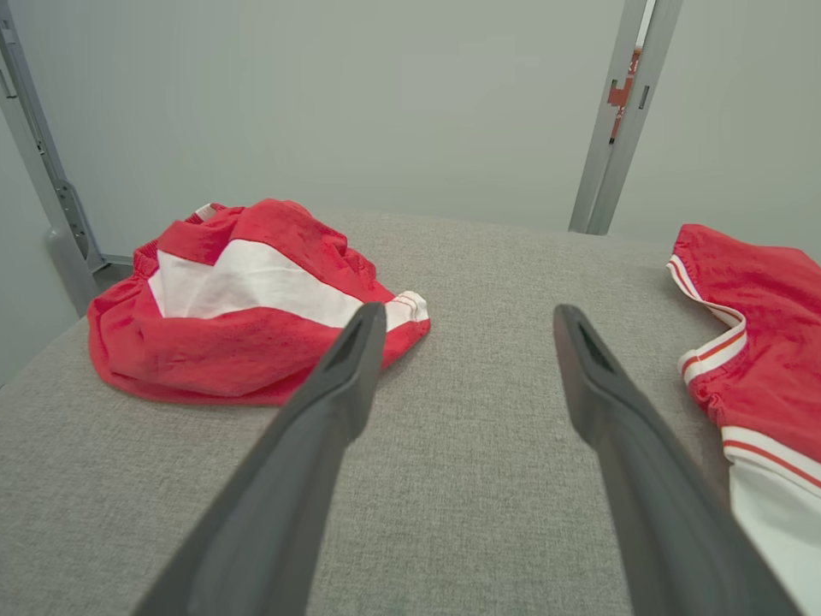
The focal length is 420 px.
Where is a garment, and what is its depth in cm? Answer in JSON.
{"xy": [249, 285], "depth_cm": 20.7}
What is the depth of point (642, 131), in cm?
68.5
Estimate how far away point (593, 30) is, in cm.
61.0
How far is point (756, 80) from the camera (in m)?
0.634
